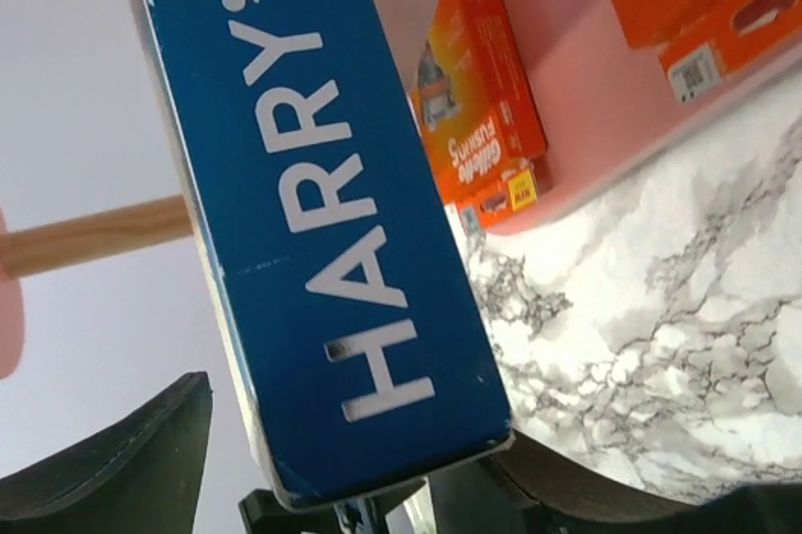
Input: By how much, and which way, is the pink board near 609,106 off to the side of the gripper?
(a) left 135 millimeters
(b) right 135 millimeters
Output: (b) right 135 millimeters
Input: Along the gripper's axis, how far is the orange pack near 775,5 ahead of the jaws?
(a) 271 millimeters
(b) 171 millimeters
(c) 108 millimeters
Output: (c) 108 millimeters
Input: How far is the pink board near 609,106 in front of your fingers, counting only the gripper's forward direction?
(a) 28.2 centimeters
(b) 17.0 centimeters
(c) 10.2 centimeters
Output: (b) 17.0 centimeters
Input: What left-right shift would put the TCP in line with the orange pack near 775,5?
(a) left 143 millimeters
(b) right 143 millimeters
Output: (b) right 143 millimeters
